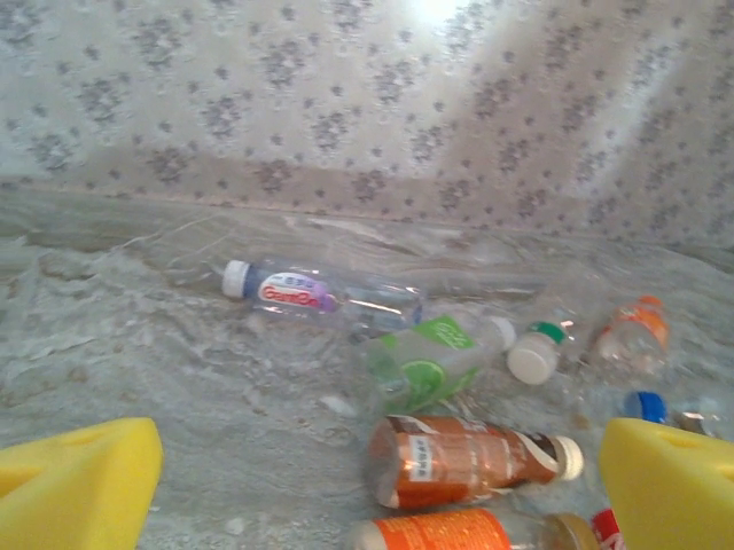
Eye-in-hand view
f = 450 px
The TCP must translate sideways to align with the brown bottle at x=427, y=461, by 3 centimetres right.
For the jaws to point directly at the brown bottle at x=427, y=461, the camera frame direction is down.
Looking through the camera, the brown bottle at x=427, y=461 is about 28 centimetres away.
